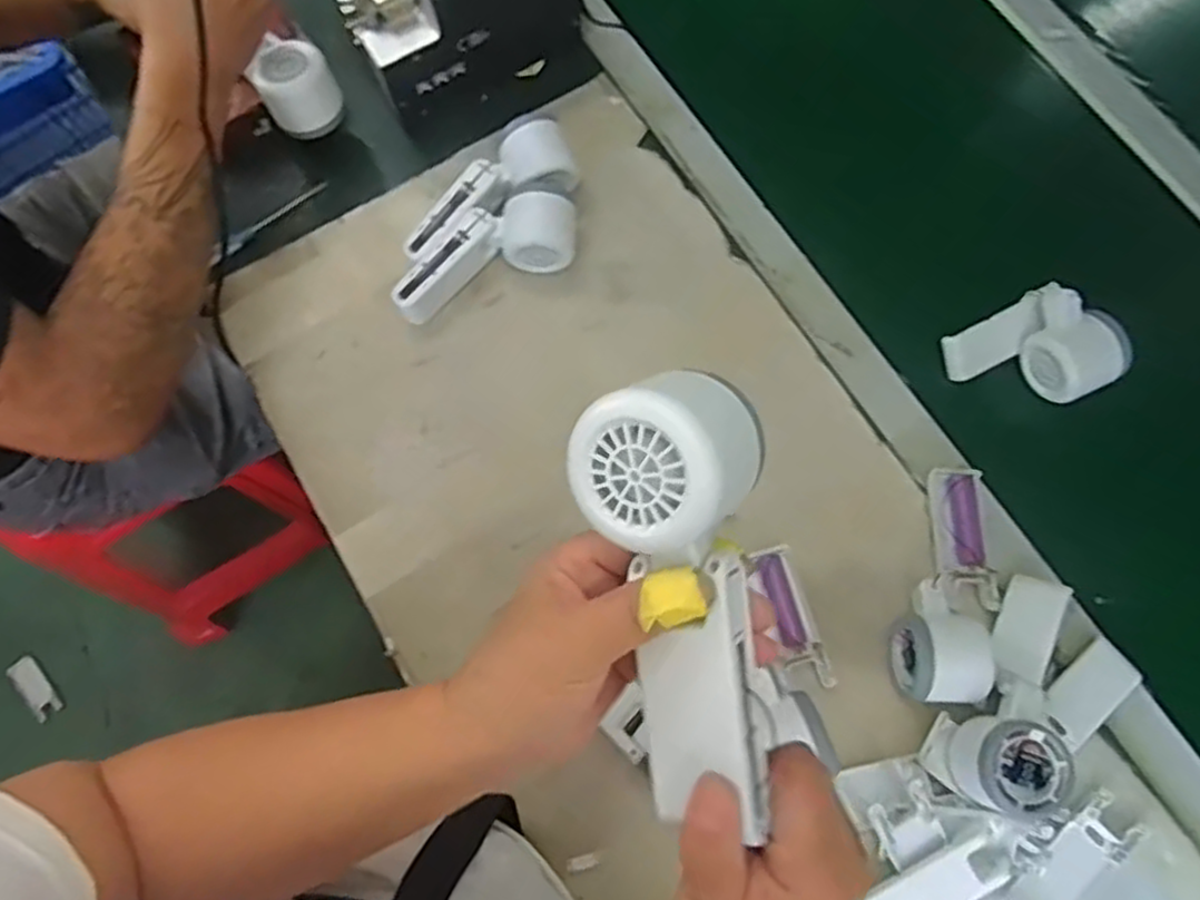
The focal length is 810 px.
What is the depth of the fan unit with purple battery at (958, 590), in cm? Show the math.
Edges: (954, 469), (939, 703)
Physical size ≈ 16.9 cm
Size in the image = sqrt((954 - 939)^2 + (703 - 469)^2) = 234 px
Depth = focal length * physical size / size in the image = 810 * 16.9 / 234 = 58.5 cm
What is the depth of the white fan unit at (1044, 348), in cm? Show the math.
Edges: (956, 382), (1101, 310)
Physical size ≈ 12.5 cm
Size in the image = sqrt((1101 - 956)^2 + (382 - 310)^2) = 162 px
Depth = focal length * physical size / size in the image = 810 * 12.5 / 162 = 62.5 cm
